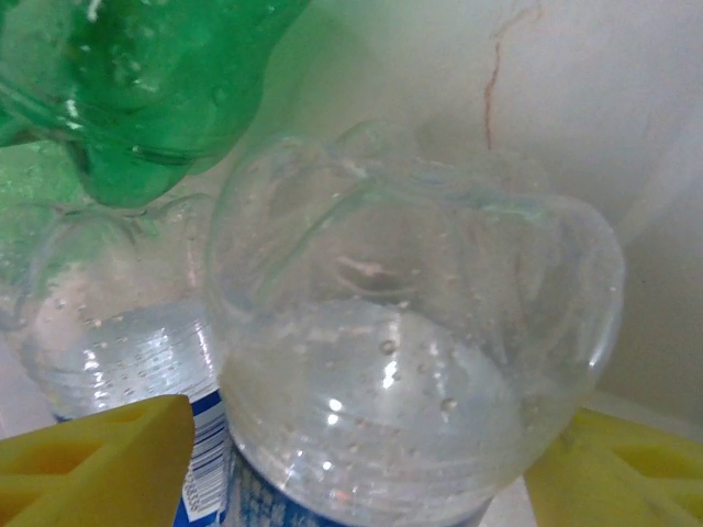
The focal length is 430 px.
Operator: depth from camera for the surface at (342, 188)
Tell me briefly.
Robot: From the lens, the surface at (342, 188) is about 9.2cm away.
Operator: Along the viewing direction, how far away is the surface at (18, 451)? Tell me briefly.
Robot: The depth of the surface at (18, 451) is 6.7cm.
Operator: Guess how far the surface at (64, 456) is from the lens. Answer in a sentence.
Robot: The distance from the camera to the surface at (64, 456) comes out to 7.2cm.
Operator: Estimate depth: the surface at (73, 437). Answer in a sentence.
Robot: The picture puts the surface at (73, 437) at a depth of 7.1cm.
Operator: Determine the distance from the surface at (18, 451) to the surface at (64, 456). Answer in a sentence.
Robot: The distance from the surface at (18, 451) to the surface at (64, 456) is 0.7cm.
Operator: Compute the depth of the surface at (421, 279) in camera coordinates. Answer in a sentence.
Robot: In this image, the depth of the surface at (421, 279) is roughly 7.8cm.
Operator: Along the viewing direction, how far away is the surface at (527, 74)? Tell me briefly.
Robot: The surface at (527, 74) is at a depth of 8.2cm.
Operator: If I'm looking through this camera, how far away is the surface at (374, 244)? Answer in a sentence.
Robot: Looking through the camera, the surface at (374, 244) is about 8.2cm away.
